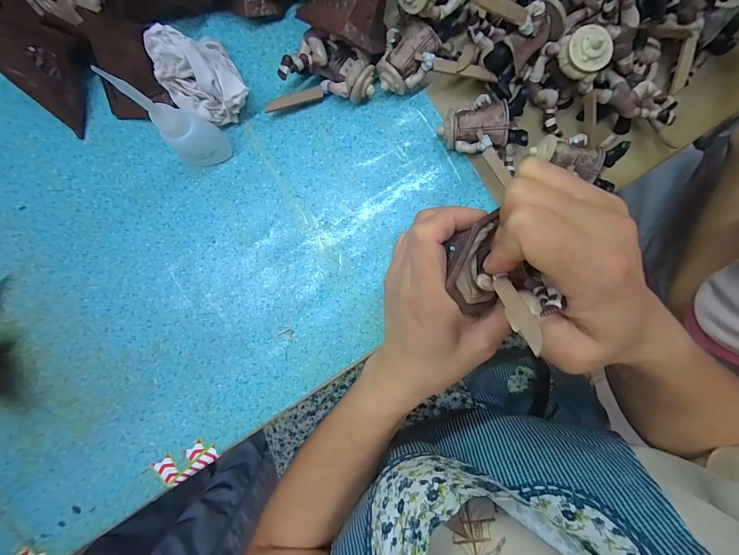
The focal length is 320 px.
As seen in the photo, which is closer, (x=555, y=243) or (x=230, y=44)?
(x=555, y=243)

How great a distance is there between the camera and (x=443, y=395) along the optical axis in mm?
356

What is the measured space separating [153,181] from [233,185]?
0.213ft

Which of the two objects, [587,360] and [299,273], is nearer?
[587,360]

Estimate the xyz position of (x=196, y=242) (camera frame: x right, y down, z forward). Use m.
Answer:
(-0.139, -0.028, 0.259)

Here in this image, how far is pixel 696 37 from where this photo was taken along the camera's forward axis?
0.222 m

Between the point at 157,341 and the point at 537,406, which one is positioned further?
the point at 537,406

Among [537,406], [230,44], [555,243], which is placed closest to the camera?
[555,243]

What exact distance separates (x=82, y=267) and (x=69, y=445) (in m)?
0.149

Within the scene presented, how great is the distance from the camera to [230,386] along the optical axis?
0.869ft

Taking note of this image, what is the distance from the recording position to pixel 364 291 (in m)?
0.261

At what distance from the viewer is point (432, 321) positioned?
0.612 feet

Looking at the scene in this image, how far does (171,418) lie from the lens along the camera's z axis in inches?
10.49

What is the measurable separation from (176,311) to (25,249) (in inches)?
5.16

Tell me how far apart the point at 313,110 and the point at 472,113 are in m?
0.120

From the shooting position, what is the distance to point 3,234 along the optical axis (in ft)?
0.859

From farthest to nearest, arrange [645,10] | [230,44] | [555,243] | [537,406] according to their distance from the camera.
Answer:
[537,406] → [230,44] → [645,10] → [555,243]

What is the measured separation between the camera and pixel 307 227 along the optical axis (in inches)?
10.16

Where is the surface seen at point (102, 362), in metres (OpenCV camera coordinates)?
(-0.219, 0.070, 0.264)

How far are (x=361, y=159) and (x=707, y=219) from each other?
31.4cm

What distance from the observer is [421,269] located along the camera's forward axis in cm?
18.3

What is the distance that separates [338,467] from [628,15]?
36.3 cm

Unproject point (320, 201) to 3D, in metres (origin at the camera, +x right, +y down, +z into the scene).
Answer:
(-0.039, -0.061, 0.257)
